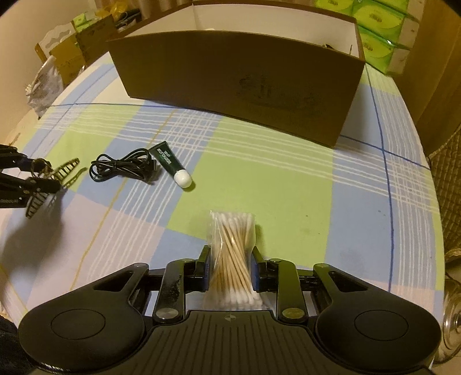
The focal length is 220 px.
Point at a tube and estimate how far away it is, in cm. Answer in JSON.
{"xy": [162, 153], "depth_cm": 23.4}
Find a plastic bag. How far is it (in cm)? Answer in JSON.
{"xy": [231, 233], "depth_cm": 13.8}
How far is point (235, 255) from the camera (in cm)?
13.1
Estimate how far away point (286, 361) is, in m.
0.039
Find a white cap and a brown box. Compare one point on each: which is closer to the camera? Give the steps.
White cap: pixel (183, 178), depth ≈ 20.8 cm
Brown box: pixel (256, 61), depth ≈ 18.1 cm
Comparison: 18.1 < 20.8
Closer to the camera: brown box
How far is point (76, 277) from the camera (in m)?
0.174
